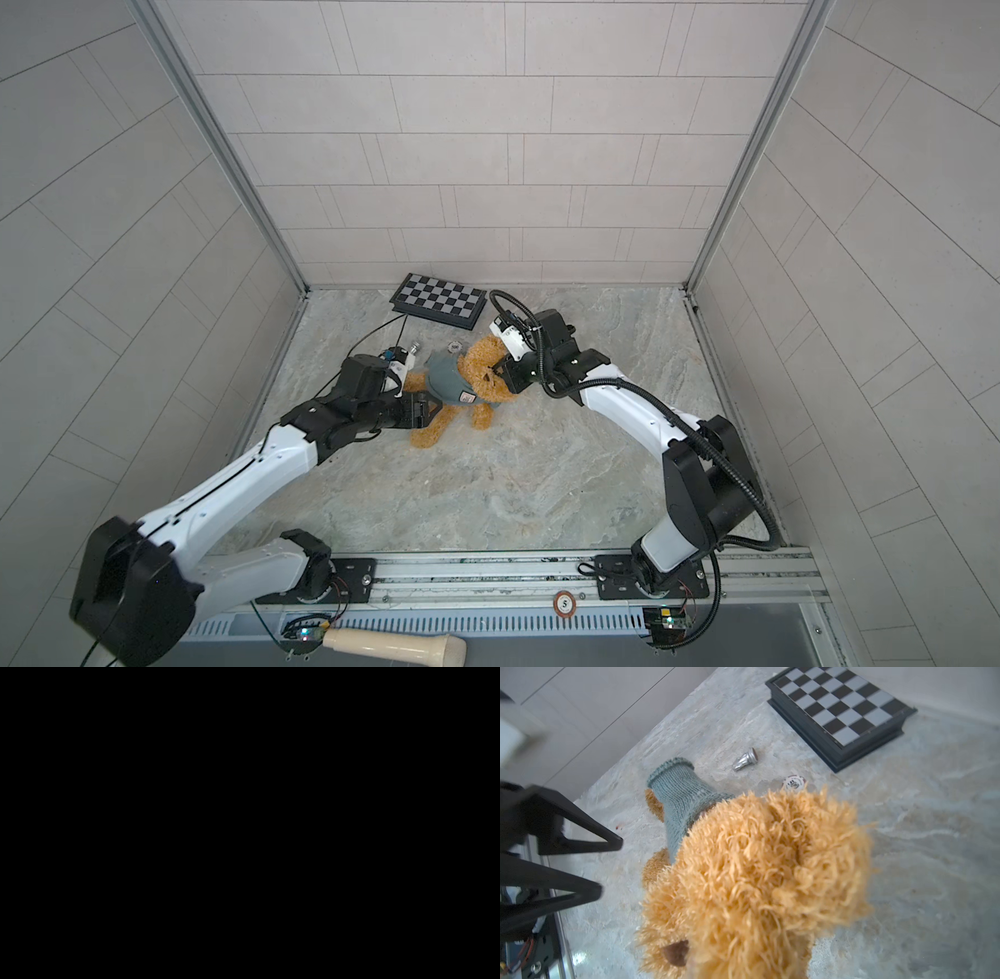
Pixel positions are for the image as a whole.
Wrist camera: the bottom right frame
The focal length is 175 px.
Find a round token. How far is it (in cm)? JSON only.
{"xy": [793, 783], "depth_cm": 31.4}
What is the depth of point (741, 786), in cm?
34.7
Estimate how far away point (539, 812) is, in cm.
16.7
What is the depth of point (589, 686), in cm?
43.7
